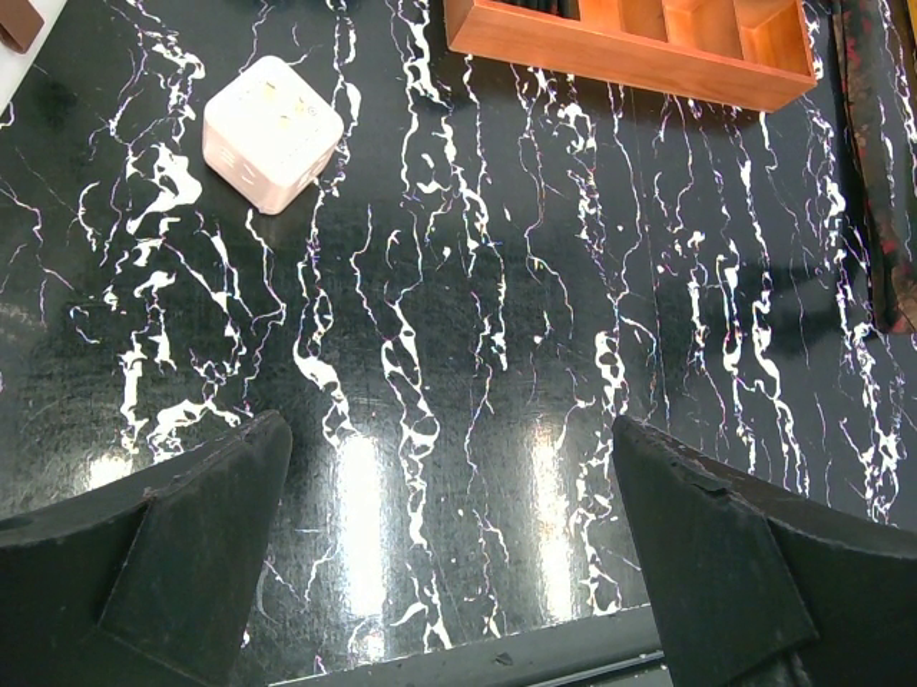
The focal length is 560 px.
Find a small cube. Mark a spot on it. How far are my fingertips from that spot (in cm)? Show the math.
Where the fingertips would meet: pixel (453, 421), depth: about 14.9 cm
Small cube: pixel (272, 132), depth: about 29.2 cm
Forward = object depth - fingertip depth = 29.2 - 14.9 = 14.3 cm
Right of the fingertips: about -9.7 cm
Down from the fingertips: about -13.3 cm
Distance = sqrt(forward^2 + right^2 + down^2) = sqrt(14.3^2 + (-9.7)^2 + (-13.3)^2) = 21.8 cm
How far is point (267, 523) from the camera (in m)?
0.126
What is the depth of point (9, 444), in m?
0.280
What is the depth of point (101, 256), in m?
0.309
